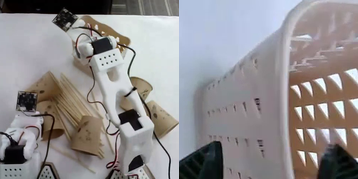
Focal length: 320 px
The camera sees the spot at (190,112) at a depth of 25.7 cm.
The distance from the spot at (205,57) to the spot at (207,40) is 1.4 cm.
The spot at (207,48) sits 26.8 cm from the camera.
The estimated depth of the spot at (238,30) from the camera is 28.0 cm.
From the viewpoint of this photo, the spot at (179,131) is 25.2 cm away.
